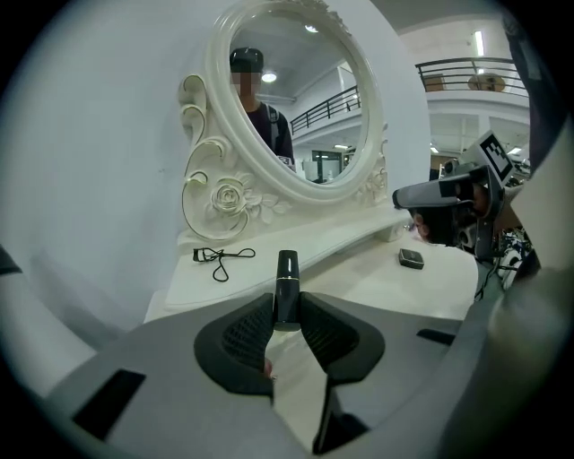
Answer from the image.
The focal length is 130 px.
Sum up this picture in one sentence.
A gripper with black fingertips holds a small dark cylindrical item in front of a white vanity with an ornate oval mirror.
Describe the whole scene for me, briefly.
A grey gripper with black ridged fingers holds a small dark cylinder over a white dressing table with a carved oval mirror. A looped black cord and a small dark box sit on the table, and a person in a dark cap shows in the mirror. Behind on the right is a bright indoor space with a railed upper level and another device bearing a black-and-white marker.
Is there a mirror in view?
Yes, there is.
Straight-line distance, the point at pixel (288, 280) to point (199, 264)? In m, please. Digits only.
0.172
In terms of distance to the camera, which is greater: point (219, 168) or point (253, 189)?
point (253, 189)
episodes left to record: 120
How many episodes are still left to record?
There are 120 episodes left to record.
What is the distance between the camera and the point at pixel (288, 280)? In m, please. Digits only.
0.108
